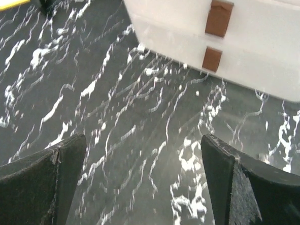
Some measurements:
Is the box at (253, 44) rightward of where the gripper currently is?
Yes

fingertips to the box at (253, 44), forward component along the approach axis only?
4.7 inches

